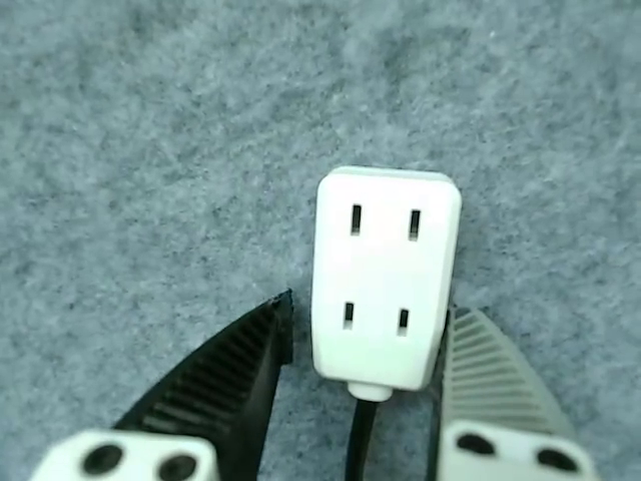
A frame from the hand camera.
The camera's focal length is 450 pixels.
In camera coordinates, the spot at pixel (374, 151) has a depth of 4.2 in.
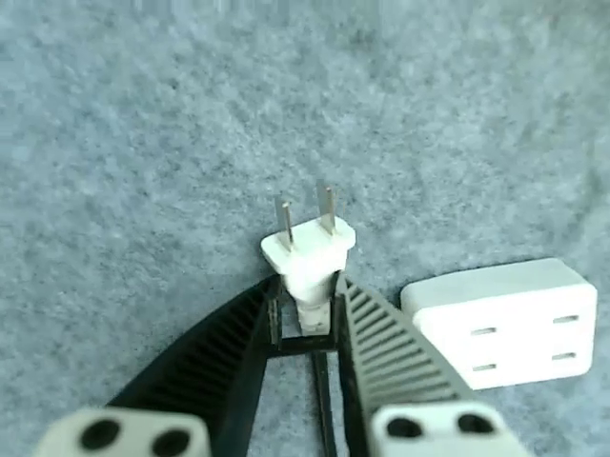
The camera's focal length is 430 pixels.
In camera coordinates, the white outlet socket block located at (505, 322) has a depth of 4.7 in.
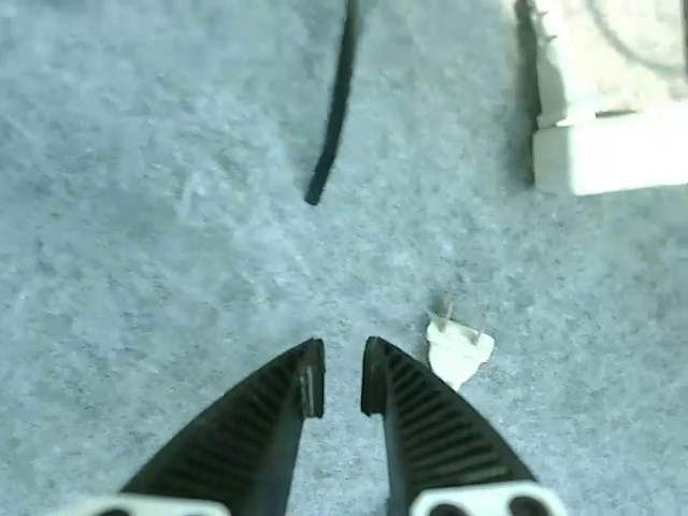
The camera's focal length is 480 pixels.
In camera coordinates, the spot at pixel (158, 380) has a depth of 7.7 in.
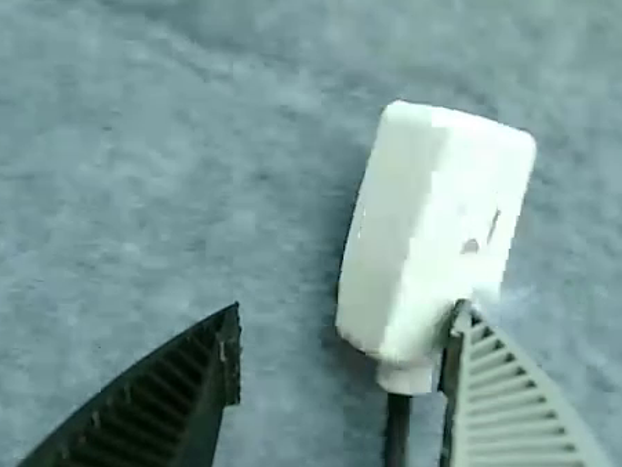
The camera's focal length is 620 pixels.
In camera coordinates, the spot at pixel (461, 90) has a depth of 5.6 in.
